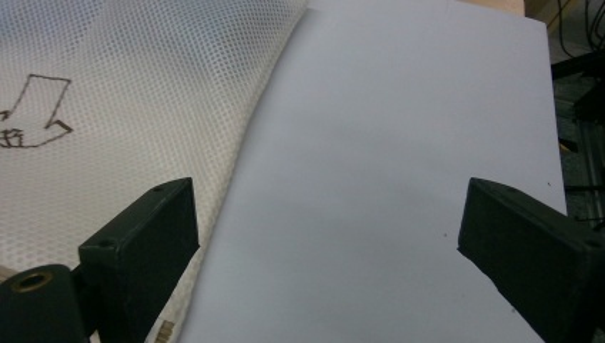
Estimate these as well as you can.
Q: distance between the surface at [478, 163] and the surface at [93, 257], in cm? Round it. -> 23 centimetres
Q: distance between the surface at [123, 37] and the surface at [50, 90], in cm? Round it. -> 6 centimetres
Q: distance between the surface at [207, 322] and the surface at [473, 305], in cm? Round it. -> 14 centimetres
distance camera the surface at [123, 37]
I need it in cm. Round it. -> 23 centimetres
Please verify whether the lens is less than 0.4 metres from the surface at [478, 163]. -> Yes
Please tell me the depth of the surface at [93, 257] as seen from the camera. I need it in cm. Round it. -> 6 centimetres
